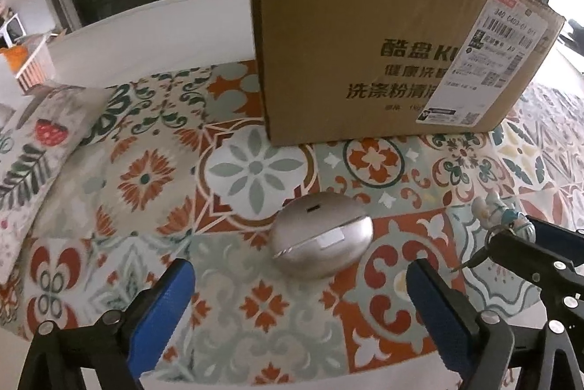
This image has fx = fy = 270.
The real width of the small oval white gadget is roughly 0.060 m.
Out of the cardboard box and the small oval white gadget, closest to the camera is the cardboard box.
